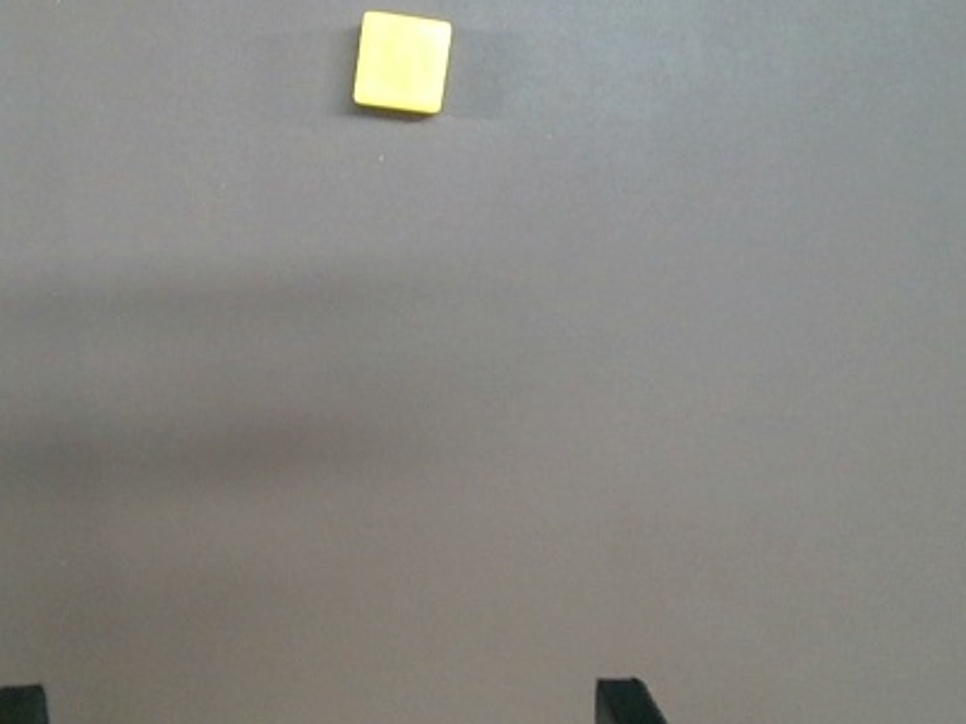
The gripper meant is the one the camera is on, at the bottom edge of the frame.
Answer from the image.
The side of the gripper that the yellow block is on is the right.
In the pointing direction, the distance still to close between the jaws and the yellow block is 38.0 cm.
Seen from the wrist camera, the yellow block sits off the gripper axis vertically, at 19.1 cm up.
